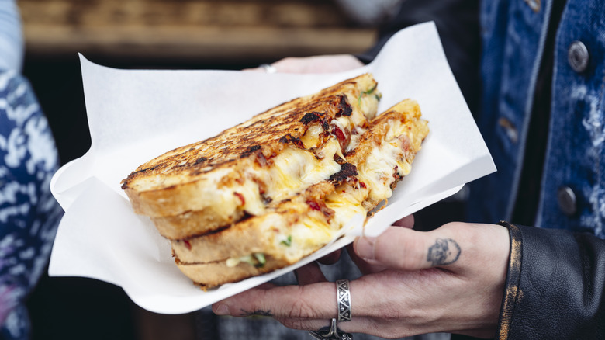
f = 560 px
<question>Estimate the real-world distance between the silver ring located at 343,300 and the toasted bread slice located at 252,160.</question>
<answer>about 0.083 m</answer>
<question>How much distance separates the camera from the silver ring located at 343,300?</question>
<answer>about 0.281 m</answer>
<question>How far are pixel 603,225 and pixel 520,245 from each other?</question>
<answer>about 0.066 m</answer>
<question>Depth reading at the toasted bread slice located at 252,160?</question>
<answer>about 0.276 m</answer>
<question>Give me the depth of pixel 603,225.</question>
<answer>about 0.308 m</answer>
